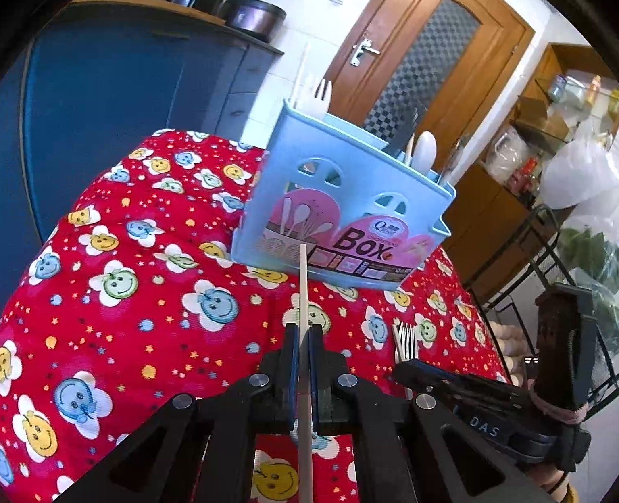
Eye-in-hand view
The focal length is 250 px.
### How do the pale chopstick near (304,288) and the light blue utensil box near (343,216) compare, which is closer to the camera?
the pale chopstick

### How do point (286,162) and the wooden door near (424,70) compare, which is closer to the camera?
point (286,162)

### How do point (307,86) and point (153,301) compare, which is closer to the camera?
point (153,301)

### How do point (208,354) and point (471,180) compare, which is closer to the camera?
point (208,354)

